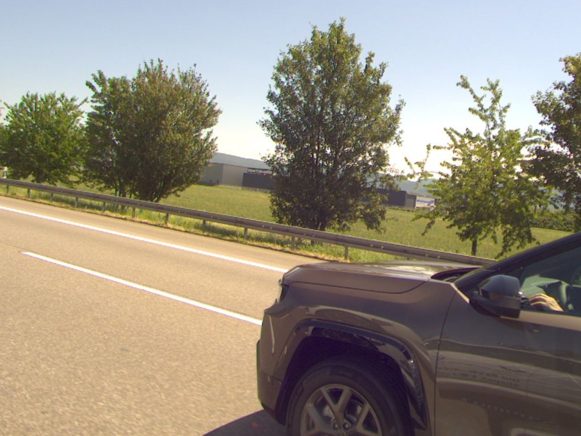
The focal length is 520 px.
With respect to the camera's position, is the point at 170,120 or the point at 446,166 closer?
the point at 446,166

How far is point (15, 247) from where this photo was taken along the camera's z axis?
1052cm

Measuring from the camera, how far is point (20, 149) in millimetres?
36040

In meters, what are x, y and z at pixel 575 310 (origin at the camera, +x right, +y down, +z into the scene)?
(1.37, 0.43, 2.35)

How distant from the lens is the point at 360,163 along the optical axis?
63.0 feet

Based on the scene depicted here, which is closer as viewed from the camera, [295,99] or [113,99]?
[295,99]

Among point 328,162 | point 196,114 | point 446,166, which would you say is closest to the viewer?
point 446,166

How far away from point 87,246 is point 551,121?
13.7m

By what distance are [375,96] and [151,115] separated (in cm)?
1196

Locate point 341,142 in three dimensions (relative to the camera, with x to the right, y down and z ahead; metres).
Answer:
(1.91, -2.70, 19.31)

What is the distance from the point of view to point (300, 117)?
66.8 ft

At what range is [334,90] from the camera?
19.0 meters

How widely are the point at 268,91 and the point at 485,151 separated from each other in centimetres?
908

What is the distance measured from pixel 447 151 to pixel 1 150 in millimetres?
30872

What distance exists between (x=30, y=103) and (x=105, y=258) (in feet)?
98.7

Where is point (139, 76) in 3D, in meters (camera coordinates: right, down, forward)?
(-7.69, -7.09, 28.37)

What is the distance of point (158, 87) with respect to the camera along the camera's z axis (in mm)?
26406

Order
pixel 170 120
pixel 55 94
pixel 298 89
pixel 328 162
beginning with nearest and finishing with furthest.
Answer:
pixel 328 162 → pixel 298 89 → pixel 170 120 → pixel 55 94

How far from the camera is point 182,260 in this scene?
447 inches

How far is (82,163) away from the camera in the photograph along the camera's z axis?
118 ft

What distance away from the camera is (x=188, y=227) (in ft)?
71.9

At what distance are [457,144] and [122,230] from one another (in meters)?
12.8
